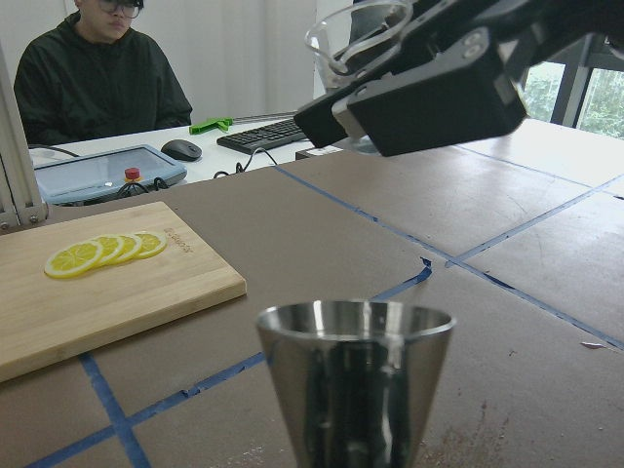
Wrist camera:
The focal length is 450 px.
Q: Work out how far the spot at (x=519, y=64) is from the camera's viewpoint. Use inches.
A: 5.7 inches
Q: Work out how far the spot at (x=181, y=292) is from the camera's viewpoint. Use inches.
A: 17.4 inches
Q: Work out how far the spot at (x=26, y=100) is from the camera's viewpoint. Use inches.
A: 55.3 inches
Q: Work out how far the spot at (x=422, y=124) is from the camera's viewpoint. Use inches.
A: 6.4 inches
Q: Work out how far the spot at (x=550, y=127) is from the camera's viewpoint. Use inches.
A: 45.5 inches
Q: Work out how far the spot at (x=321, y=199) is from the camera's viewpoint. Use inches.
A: 27.5 inches
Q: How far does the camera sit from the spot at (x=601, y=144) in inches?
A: 40.6 inches
